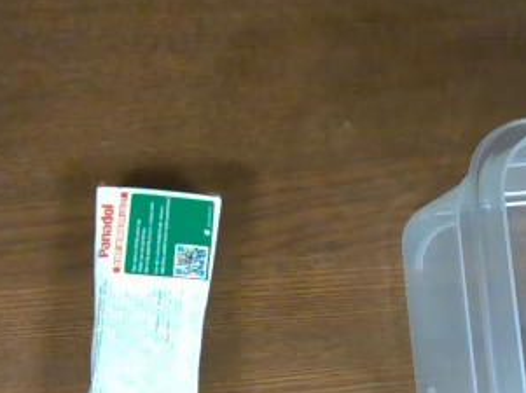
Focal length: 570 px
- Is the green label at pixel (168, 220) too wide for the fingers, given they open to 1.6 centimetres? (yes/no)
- yes
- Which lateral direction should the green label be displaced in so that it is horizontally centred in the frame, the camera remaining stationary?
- right
